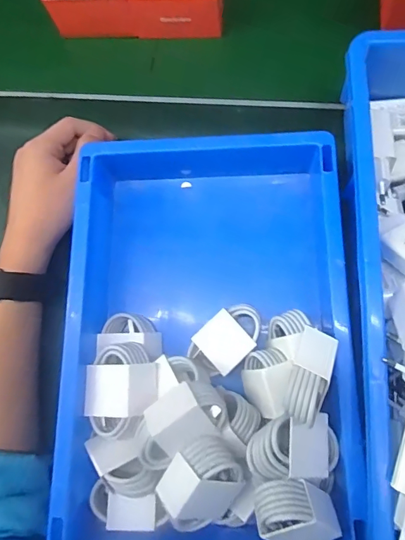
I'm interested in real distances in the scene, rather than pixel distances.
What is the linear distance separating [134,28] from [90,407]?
372 mm

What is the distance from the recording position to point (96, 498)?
1.113ft

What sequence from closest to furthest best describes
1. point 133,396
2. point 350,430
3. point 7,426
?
point 350,430 < point 133,396 < point 7,426

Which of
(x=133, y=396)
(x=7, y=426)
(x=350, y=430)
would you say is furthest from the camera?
(x=7, y=426)

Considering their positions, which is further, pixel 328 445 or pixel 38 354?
pixel 38 354

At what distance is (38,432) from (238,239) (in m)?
0.232

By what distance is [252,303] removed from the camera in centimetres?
38.0

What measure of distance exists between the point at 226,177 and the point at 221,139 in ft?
0.182

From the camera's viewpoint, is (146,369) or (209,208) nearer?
(146,369)

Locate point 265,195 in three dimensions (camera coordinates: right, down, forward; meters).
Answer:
(0.059, -0.070, 0.391)

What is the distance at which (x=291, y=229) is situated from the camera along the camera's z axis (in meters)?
0.382

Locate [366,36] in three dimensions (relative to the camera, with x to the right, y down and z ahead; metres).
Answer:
(0.125, -0.178, 0.305)

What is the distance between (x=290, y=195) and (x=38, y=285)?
23.6cm

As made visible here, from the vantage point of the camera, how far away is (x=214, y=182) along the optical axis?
1.302 ft

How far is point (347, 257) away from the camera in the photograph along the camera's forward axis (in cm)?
31.5

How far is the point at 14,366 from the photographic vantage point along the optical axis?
0.370m

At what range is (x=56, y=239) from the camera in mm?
383

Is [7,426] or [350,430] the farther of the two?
[7,426]

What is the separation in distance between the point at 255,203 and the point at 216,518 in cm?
24.6

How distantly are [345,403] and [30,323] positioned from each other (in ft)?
0.848

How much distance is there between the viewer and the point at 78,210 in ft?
1.130

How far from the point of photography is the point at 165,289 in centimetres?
38.7

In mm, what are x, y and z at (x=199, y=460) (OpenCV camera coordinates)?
(-1, 124, 300)
